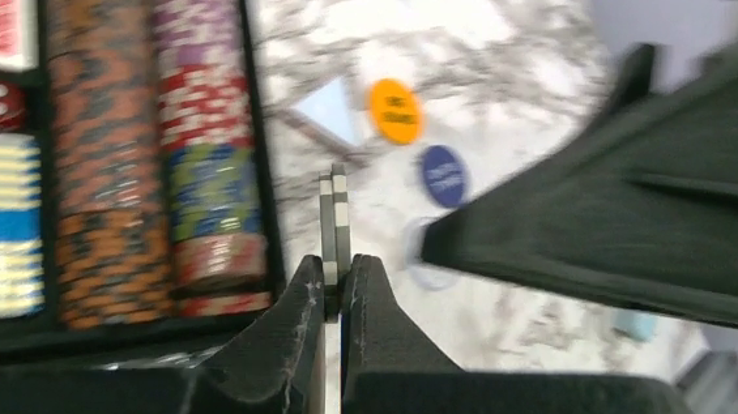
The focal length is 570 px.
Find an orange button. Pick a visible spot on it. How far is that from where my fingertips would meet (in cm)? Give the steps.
Where the fingertips would meet: at (344, 269), depth ≈ 14.9 cm
Orange button: at (396, 111), depth ≈ 39.9 cm
Ahead = object depth - fingertip depth = 39.9 - 14.9 = 25.0 cm
Right of the fingertips ≈ 2.4 cm
Down from the fingertips ≈ -7.9 cm
Straight-line distance = √(ahead² + right² + down²) = √(25.0² + 2.4² + (-7.9)²) = 26.3 cm
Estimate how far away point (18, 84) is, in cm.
22.1
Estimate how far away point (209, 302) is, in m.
0.231
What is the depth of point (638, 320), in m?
0.489
